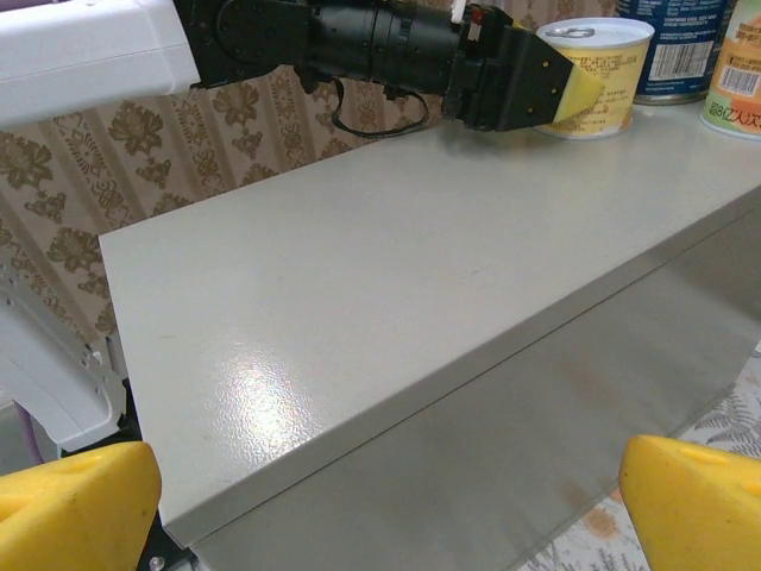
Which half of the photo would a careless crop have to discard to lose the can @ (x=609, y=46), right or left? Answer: right
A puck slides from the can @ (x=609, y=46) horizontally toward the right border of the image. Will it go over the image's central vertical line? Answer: no
